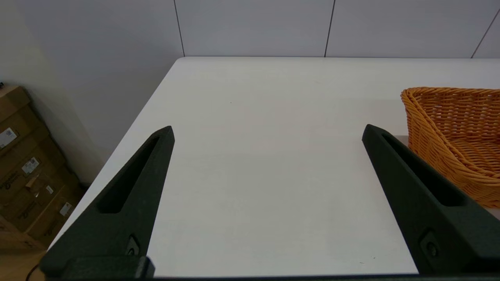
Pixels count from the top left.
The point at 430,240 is 20.4 cm above the tabletop.
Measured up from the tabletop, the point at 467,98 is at 7.6 cm.
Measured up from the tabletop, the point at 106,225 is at 21.5 cm.
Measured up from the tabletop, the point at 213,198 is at 0.0 cm.
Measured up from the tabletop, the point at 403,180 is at 20.8 cm.
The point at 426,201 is 21.2 cm above the tabletop.
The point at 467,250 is 21.6 cm above the tabletop.
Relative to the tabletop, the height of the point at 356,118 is 0.0 cm.
